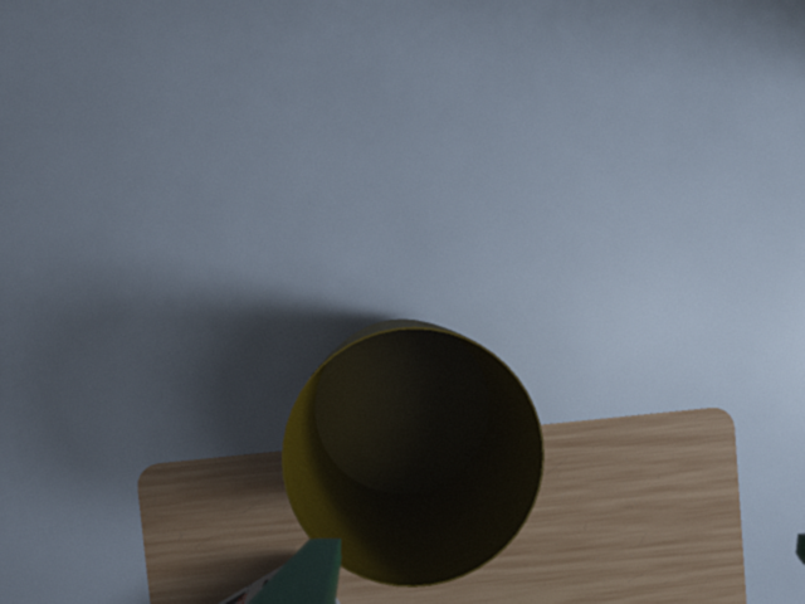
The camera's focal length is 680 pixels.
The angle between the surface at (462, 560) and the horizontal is 89°.
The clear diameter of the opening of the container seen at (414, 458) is 13.0 cm.
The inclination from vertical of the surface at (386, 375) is 90°.
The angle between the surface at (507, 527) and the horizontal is 89°.
